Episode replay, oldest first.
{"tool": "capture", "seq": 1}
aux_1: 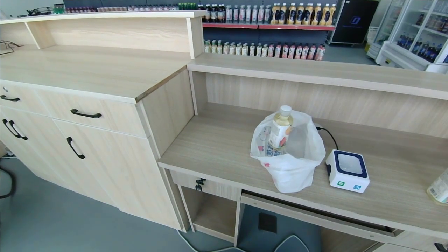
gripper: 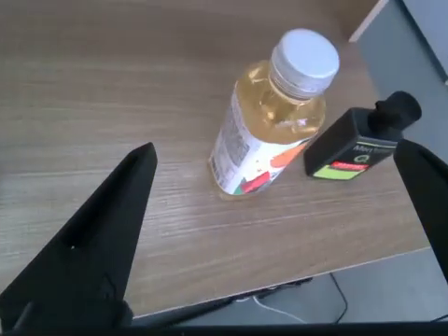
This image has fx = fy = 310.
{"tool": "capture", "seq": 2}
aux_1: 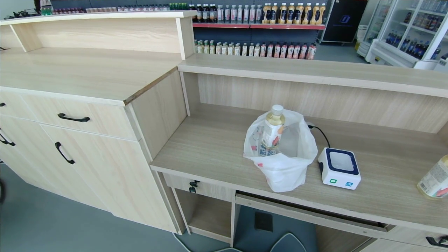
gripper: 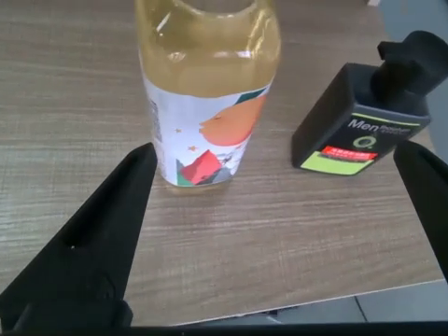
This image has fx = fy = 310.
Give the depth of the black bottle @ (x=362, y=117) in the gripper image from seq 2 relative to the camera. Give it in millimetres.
190 mm
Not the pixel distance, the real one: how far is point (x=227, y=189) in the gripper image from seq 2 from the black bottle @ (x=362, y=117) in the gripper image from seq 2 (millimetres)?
121 mm
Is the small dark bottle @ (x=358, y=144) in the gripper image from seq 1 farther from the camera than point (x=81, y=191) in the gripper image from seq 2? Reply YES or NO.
YES
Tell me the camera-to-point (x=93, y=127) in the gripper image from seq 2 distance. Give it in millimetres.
257 mm
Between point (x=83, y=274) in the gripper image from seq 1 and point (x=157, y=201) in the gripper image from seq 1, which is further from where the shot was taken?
Point (x=157, y=201) in the gripper image from seq 1
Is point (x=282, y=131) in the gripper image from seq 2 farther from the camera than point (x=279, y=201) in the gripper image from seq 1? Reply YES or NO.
NO
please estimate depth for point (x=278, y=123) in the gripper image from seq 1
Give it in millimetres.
212 mm
